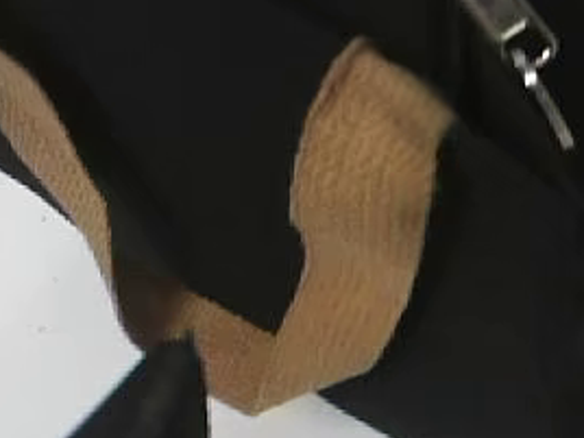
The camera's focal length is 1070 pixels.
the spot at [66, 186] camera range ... 11.4 inches.
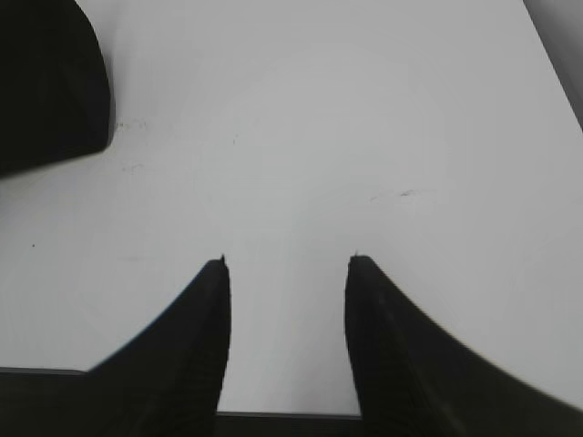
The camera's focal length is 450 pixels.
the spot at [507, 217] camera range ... 14.2 inches.
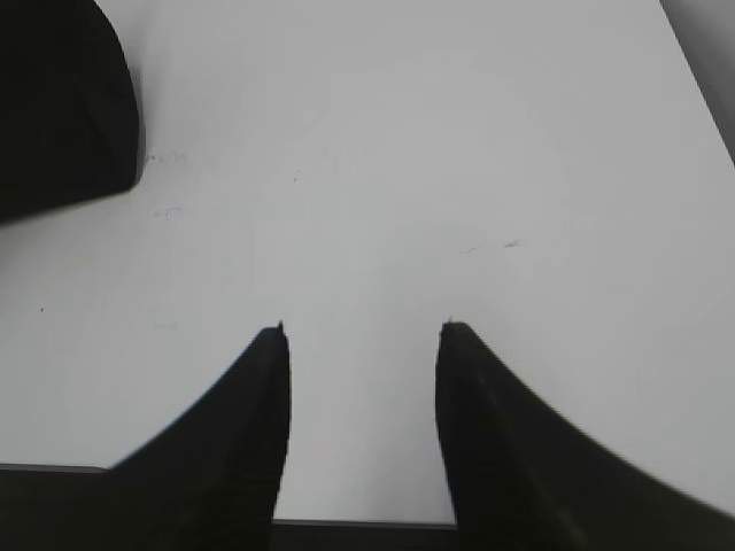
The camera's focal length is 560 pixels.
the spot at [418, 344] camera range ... 13.5 inches.
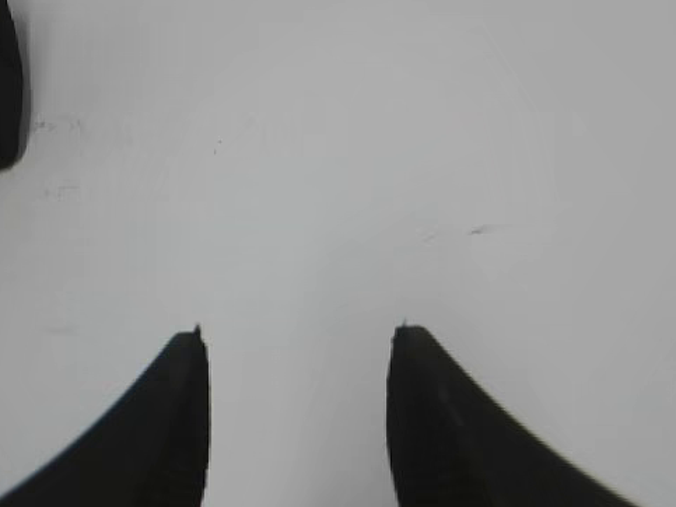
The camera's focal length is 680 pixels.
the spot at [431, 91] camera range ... 17.2 inches.
